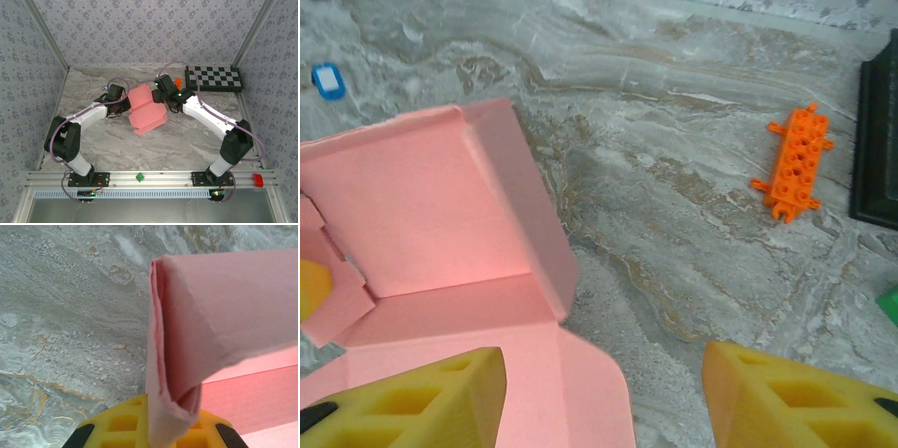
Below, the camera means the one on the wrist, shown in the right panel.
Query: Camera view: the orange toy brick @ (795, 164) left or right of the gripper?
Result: Right
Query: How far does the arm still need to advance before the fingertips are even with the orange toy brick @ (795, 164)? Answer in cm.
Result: Around 23.5 cm
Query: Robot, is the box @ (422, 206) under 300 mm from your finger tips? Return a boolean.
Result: True
